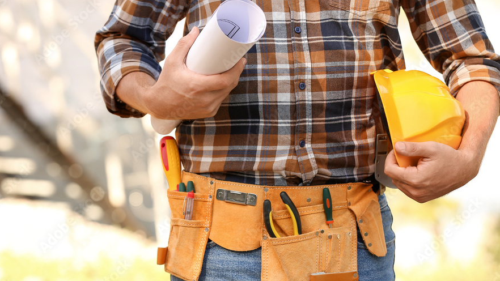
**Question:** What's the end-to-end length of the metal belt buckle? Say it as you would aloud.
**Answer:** seven centimetres

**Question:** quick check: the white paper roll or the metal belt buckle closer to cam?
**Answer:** the white paper roll

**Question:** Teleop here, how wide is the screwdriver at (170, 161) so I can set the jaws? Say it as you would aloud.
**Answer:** four centimetres

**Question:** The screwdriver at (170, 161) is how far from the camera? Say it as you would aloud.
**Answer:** one hundred three centimetres

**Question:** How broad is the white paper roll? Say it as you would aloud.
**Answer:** seven centimetres

